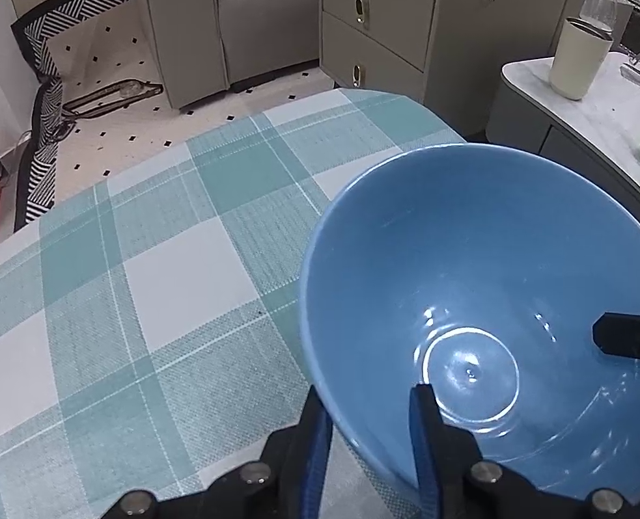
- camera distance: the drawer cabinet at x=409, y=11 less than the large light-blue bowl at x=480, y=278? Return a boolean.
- False
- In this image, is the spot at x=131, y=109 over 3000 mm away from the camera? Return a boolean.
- False
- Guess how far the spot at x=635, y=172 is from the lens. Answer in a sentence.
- In camera coordinates, the spot at x=635, y=172 has a depth of 43 cm.
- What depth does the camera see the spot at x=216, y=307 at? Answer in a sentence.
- Relative to the camera, the spot at x=216, y=307 sits at a depth of 24 cm.
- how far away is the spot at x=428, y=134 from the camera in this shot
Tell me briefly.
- The spot at x=428, y=134 is at a depth of 32 cm.
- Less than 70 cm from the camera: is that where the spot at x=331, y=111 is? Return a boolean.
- True
